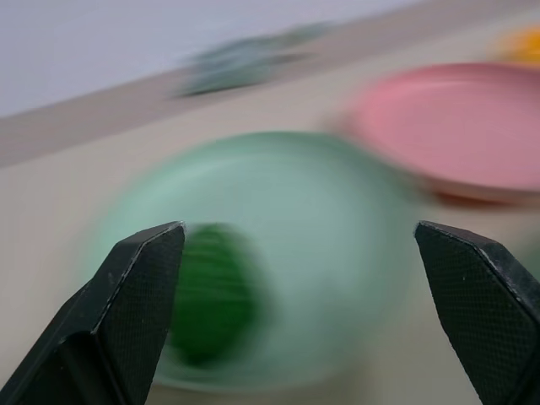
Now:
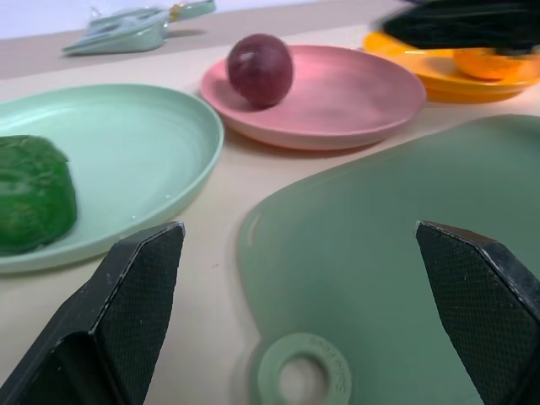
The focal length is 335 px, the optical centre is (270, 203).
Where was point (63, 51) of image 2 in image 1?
[178, 93]
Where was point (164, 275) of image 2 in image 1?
on the gripper
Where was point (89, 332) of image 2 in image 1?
on the gripper
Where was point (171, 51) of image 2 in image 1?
[285, 81]
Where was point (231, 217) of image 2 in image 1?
hidden
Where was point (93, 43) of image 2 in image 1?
[206, 82]
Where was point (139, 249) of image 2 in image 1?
on the gripper
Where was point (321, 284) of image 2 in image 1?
out of view
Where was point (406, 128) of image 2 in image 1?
out of view
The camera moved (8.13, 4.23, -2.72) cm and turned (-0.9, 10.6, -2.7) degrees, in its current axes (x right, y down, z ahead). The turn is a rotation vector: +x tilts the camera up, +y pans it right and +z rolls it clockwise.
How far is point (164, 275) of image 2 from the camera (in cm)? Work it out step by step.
Match in image 1: it moves with the camera, so can't triangulate
Depth by eye ≈ 8.4 cm
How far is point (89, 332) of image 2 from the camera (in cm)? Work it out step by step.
Match in image 1: it moves with the camera, so can't triangulate
Depth by eye ≈ 5.6 cm
